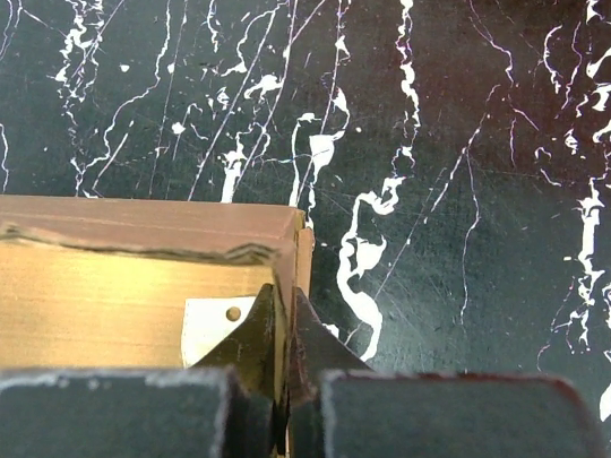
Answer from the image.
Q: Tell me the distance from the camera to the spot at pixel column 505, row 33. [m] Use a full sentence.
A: Relative to the camera, the spot at pixel column 505, row 33 sits at a depth of 0.253 m.
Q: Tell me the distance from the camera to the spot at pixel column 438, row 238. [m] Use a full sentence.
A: The spot at pixel column 438, row 238 lies at roughly 0.233 m from the camera.
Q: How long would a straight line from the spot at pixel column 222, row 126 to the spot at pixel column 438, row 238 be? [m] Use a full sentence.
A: Going straight from the spot at pixel column 222, row 126 to the spot at pixel column 438, row 238 covers 0.131 m.
